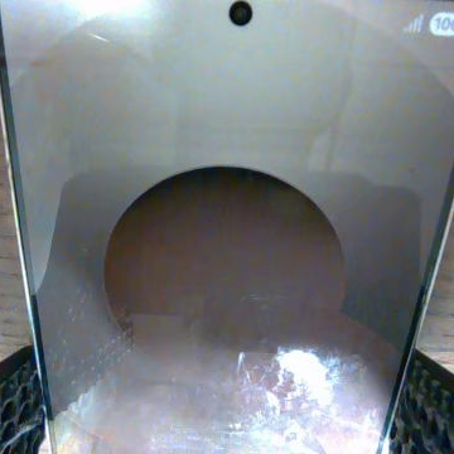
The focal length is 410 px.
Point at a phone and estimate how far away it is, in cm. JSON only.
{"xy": [240, 133], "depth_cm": 7.3}
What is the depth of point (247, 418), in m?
0.096
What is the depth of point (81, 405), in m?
0.096
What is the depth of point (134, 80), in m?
0.070
